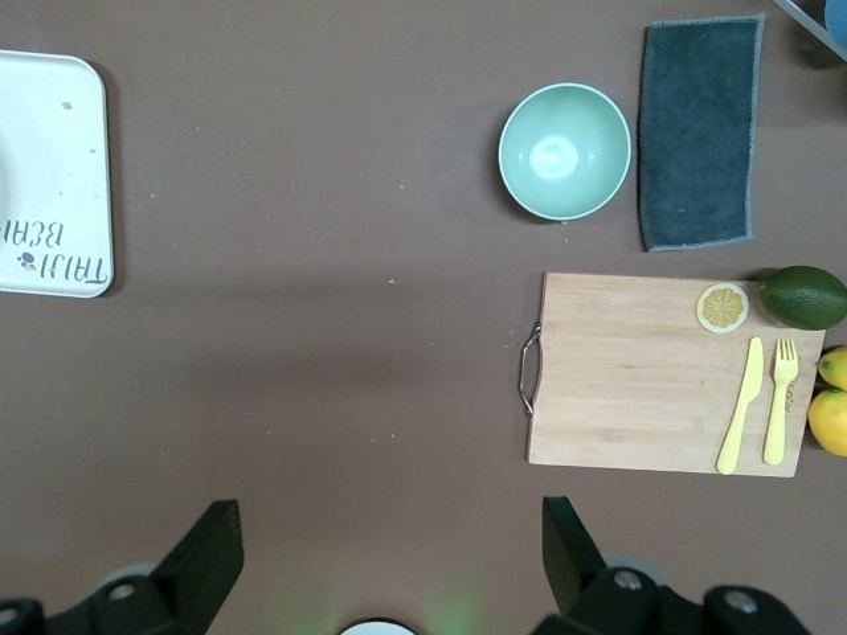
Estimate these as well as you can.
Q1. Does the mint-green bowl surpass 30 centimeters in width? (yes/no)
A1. no

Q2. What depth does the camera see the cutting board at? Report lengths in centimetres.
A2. about 61 centimeters

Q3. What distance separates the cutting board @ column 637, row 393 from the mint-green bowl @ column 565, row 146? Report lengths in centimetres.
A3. about 30 centimeters

